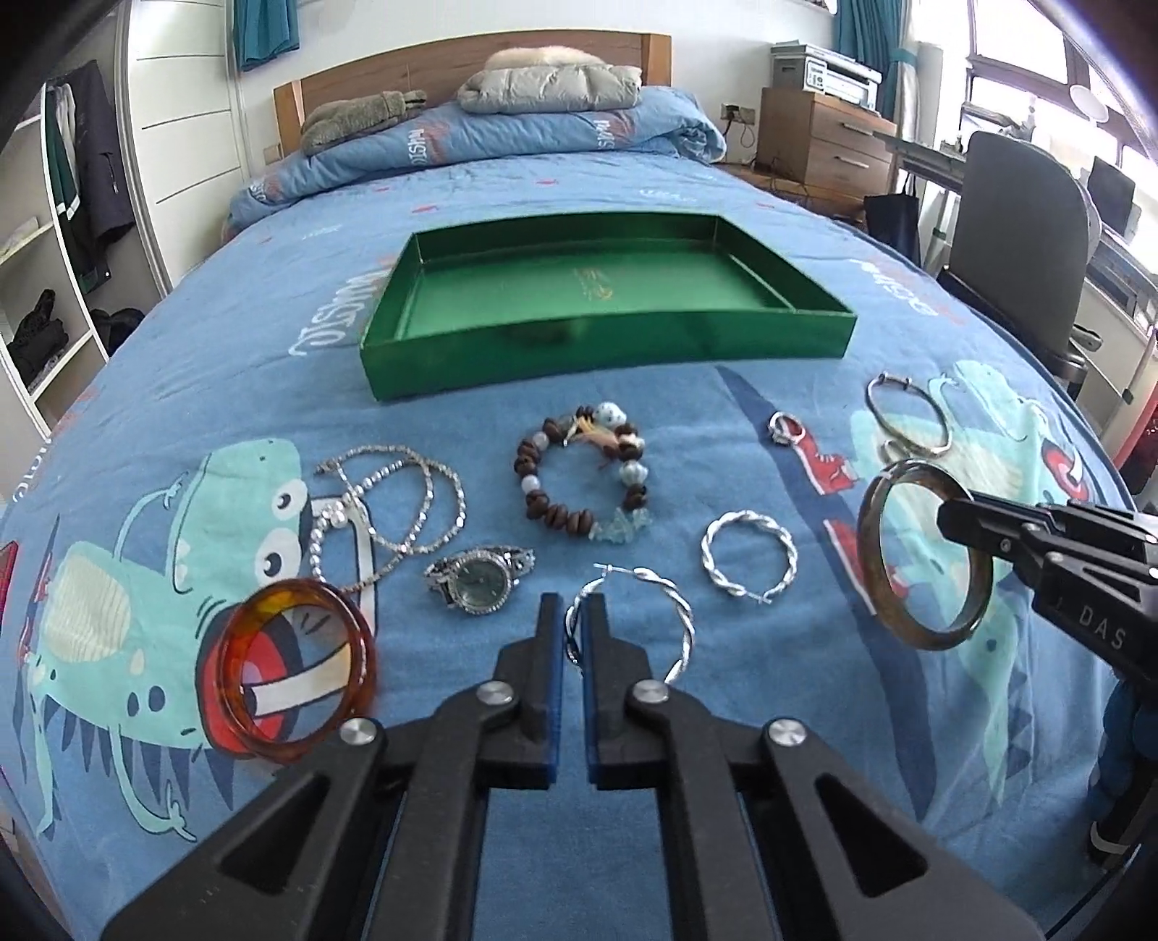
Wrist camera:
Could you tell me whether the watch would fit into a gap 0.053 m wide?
yes
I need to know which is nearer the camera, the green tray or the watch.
the watch
